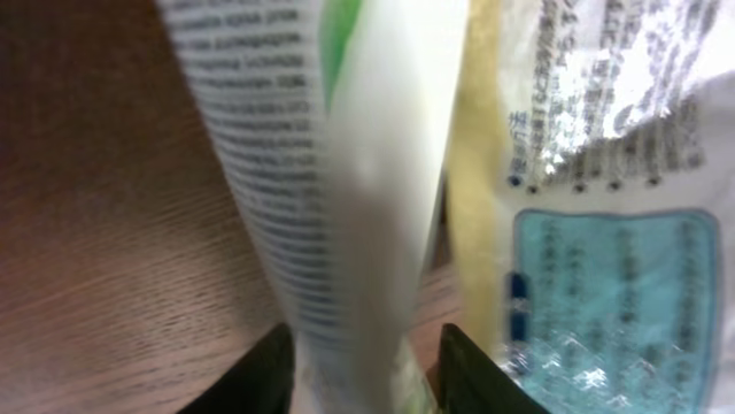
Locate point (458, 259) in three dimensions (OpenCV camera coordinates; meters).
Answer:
(0.028, 0.016, 0.109)

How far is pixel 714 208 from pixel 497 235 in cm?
5.0

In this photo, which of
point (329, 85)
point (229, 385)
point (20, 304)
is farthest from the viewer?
point (20, 304)

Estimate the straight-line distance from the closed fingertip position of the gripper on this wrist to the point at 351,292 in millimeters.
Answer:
15

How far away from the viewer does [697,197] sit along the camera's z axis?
8.8cm

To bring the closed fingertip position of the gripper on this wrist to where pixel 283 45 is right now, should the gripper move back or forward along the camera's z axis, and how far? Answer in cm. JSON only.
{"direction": "back", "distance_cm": 1.7}

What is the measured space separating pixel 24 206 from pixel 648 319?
0.554 ft

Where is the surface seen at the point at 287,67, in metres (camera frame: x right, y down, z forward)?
(-0.016, -0.030, 0.080)

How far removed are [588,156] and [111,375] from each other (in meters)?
0.18

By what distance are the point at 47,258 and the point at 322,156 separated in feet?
0.30

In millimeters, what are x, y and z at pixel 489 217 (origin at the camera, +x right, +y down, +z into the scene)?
(33, 3, 98)

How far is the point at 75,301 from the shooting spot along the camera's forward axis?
0.12 meters

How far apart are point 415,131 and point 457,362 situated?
5.3 centimetres

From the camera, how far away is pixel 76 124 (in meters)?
0.09

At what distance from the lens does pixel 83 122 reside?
3.62 inches

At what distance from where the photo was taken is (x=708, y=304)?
91 millimetres

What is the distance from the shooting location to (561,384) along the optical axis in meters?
0.10

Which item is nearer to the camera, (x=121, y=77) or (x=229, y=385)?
(x=229, y=385)

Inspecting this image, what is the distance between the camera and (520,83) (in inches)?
3.40

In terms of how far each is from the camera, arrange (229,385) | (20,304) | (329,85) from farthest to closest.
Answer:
(20,304)
(329,85)
(229,385)

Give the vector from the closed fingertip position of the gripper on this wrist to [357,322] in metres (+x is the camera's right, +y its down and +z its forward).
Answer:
(-0.002, 0.000, 0.015)

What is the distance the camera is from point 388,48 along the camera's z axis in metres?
0.08

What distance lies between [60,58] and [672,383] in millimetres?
170

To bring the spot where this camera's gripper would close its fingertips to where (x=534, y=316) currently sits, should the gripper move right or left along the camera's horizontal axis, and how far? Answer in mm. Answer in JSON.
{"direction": "right", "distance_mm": 46}

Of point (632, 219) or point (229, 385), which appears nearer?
point (229, 385)

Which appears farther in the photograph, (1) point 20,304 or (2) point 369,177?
(1) point 20,304

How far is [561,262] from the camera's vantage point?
9.5 centimetres
